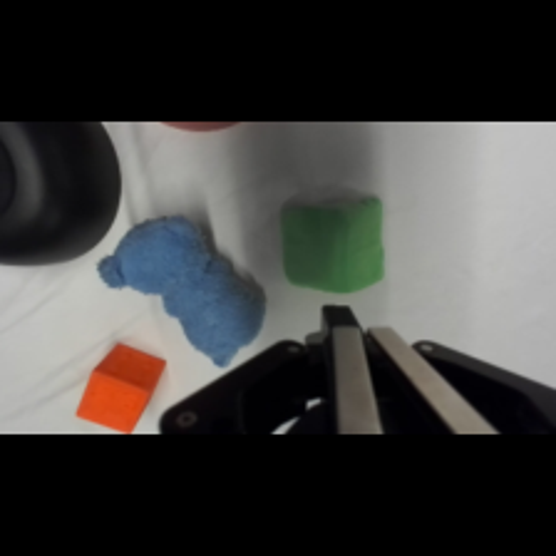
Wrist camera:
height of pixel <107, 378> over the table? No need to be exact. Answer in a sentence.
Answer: It's 2 in up.
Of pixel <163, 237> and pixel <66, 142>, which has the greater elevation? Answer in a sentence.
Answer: It's pixel <163, 237>.
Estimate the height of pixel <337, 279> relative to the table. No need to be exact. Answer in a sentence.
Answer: It's 2 in up.
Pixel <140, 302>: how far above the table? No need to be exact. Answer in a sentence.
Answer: Its height is 0 in.
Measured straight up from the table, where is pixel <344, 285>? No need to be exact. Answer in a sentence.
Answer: It's 2 in up.
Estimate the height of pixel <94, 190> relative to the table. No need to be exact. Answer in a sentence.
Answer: It's 1 in up.
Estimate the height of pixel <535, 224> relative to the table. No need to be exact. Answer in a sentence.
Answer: Its height is 0 in.
